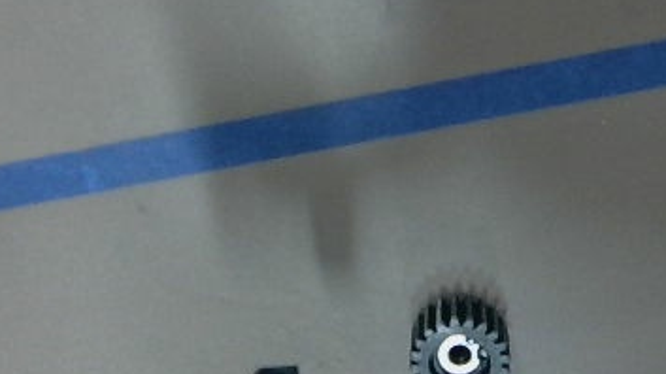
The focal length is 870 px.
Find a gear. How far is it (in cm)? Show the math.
Position in the image: (459, 337)
Edges: (412, 348), (508, 348)
Size in the image = 508 - 412 = 96 px
True size ~ 2.0 cm
Distance = focal length * true size / size in the image = 870 * 2.0 / 96 = 18.1 cm
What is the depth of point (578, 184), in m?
0.187
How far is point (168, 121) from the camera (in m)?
0.184
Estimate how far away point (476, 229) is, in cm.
18.9
